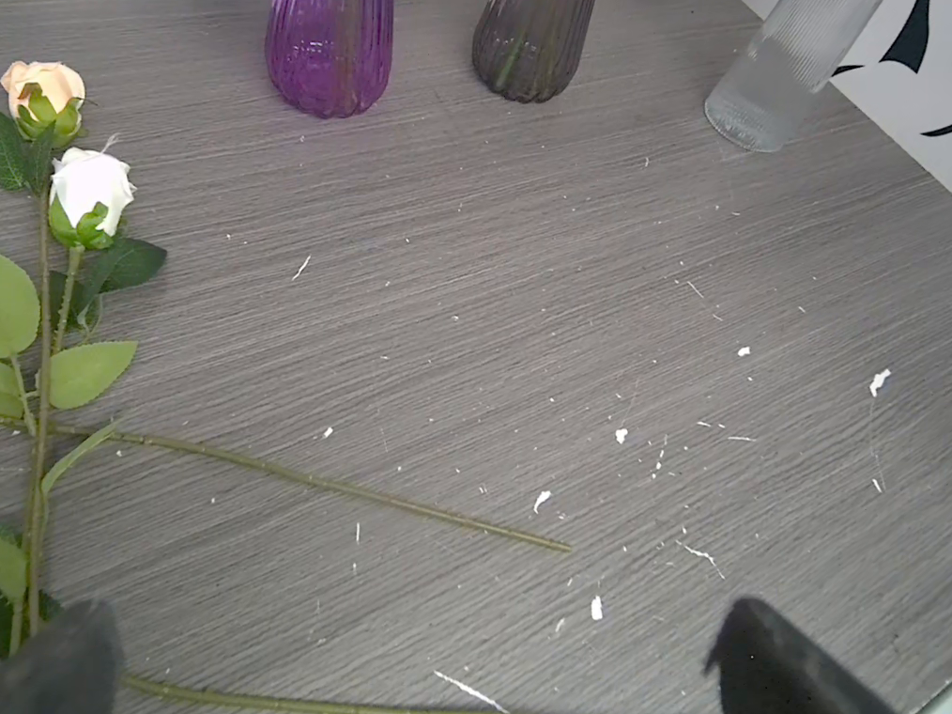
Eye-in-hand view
Should a stitched panorama frame go on the left or right edge to reveal more space on the side of the gripper opposite the white rose @ (89, 190)?
Answer: right
Counting pixel columns from the left edge, does the white rose @ (89, 190) come before the middle column?
Answer: yes
